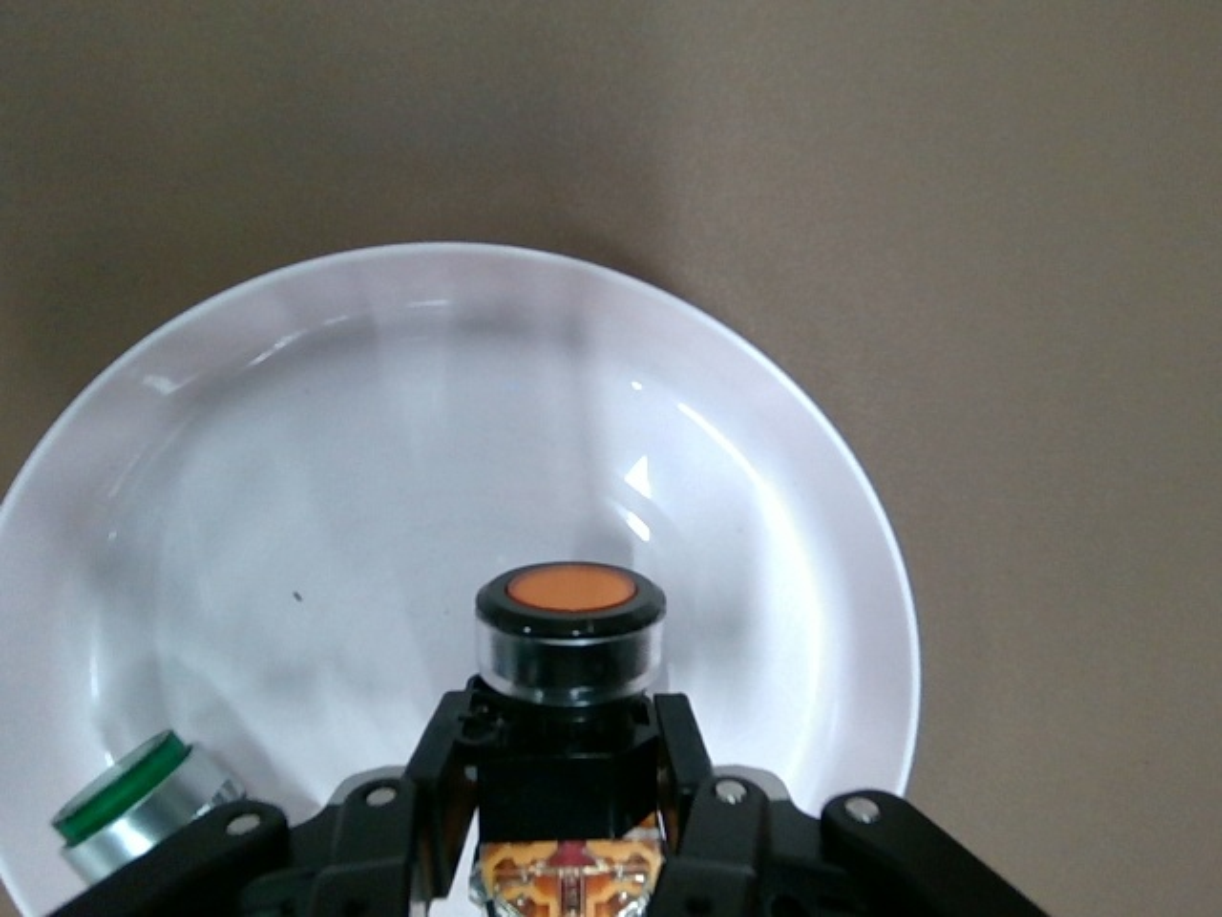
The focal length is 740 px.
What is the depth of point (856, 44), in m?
0.148
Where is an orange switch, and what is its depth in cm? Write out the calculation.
Location: (569, 640)
Edge pixels: (478, 634), (661, 634)
Span in the image = 661 − 478 = 183 px
True span ≈ 3.2 cm
Distance from the camera = focal length × true span / span in the image = 740 × 3.2 / 183 = 12.9 cm
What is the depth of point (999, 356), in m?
0.161
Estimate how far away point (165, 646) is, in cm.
15.1
